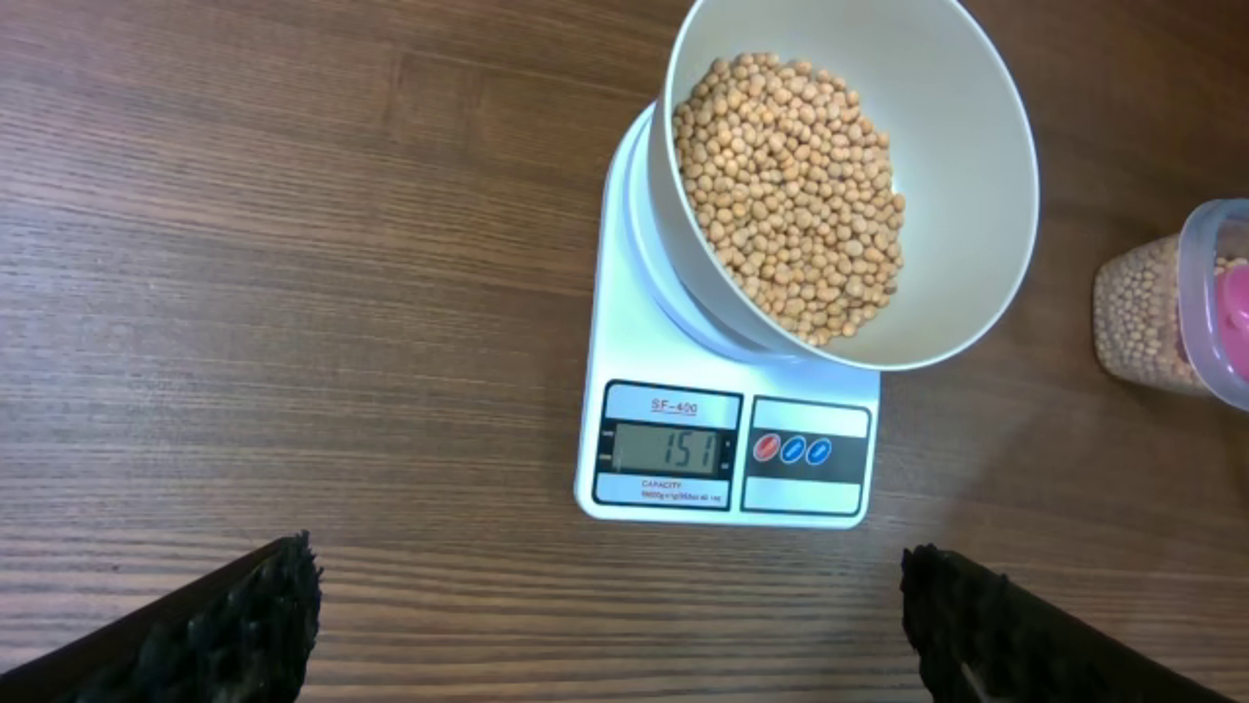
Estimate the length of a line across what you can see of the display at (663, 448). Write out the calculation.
Actual size ≈ 4.8 cm
Opposite edges: (616, 446), (717, 452)
Apparent size = √((717 − 616)² + (452 − 446)²) = 101 px
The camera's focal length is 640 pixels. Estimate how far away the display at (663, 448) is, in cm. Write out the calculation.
Depth = focal length × actual size / apparent size = 640 × 4.8 / 101 = 30.4 cm
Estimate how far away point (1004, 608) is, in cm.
7.6
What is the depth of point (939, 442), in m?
0.36
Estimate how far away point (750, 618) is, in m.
0.31
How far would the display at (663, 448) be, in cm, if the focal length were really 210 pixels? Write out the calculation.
Depth = focal length × actual size / apparent size = 210 × 4.8 / 101 = 10.0 cm
